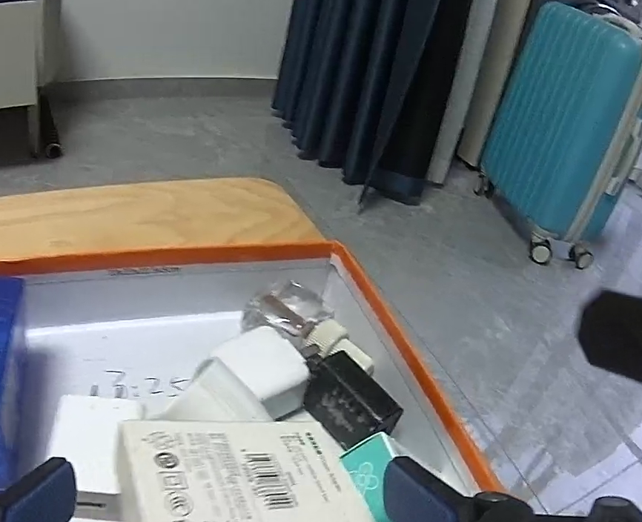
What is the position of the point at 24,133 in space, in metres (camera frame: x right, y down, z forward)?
(-0.747, -0.357, 1.263)

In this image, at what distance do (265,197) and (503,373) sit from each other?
2.192 feet

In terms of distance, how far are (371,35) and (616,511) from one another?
1295 mm

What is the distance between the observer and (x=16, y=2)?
0.86m

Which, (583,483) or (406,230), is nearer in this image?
(583,483)

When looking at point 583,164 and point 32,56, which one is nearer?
point 32,56

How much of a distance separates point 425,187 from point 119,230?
1.22 metres

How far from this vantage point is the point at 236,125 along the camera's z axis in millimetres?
1547

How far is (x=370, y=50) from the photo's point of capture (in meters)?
1.26

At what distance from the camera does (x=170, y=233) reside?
1.237 ft

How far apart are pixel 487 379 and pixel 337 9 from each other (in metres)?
0.91

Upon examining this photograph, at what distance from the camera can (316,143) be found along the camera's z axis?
1.44m

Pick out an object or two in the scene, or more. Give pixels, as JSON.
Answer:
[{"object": "white box", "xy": [245, 507]}, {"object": "orange tray", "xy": [405, 348]}]

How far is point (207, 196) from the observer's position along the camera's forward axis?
42.7cm

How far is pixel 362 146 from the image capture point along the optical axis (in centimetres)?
131.6

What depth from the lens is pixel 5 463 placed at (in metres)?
0.18

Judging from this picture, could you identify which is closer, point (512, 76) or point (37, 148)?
point (37, 148)

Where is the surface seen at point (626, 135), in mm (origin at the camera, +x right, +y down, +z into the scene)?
(726, -314, 1139)
